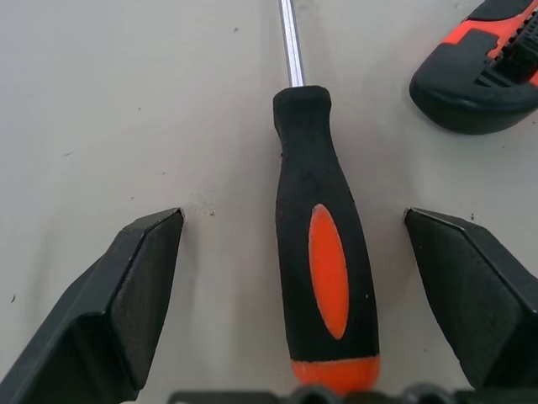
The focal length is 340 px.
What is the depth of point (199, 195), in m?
0.110
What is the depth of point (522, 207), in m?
0.103
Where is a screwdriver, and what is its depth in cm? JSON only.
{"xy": [323, 252], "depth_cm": 8.1}
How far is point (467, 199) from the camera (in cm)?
10.5
